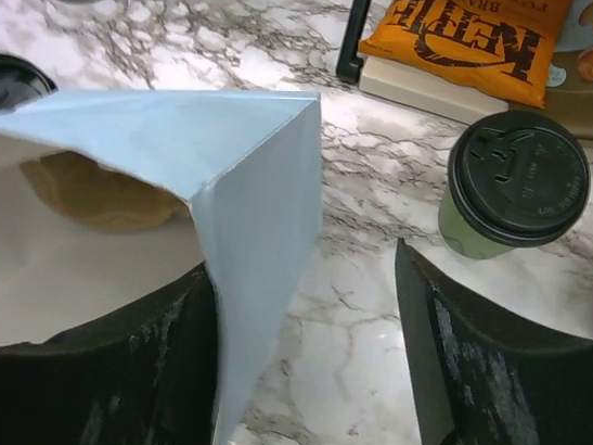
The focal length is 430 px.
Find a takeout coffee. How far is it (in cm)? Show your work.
Position in the image: (516, 182)
Edges: (494, 114), (526, 246)
Size in pixels = sqrt((526 - 494)^2 + (246 - 114)^2) = 136 px
True size: about 8.6 cm
Depth = focal length * true size / size in pixels = 430 * 8.6 / 136 = 27.2 cm
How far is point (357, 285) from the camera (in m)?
0.357
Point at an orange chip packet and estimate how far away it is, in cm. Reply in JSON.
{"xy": [473, 14], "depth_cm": 38.0}
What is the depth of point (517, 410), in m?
0.056
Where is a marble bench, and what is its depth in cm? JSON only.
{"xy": [343, 318], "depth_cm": 34.8}
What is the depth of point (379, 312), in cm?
35.0
